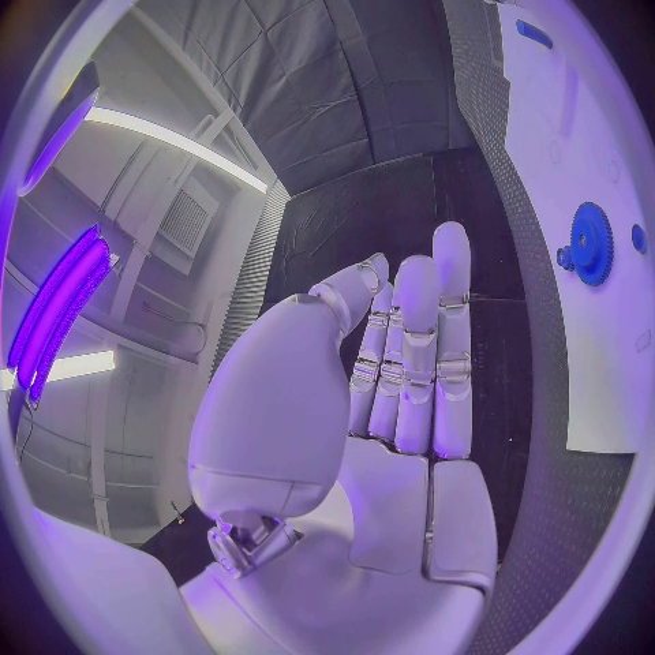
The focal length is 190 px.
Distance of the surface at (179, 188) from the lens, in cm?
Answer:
103.5 cm
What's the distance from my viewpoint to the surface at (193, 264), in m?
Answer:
1.442 m
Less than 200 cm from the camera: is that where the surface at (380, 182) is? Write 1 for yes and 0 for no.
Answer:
1
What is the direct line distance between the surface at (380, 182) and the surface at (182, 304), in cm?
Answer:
177.1 cm
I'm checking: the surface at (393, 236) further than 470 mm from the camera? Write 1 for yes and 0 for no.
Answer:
1
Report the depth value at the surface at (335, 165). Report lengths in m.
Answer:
1.078 m
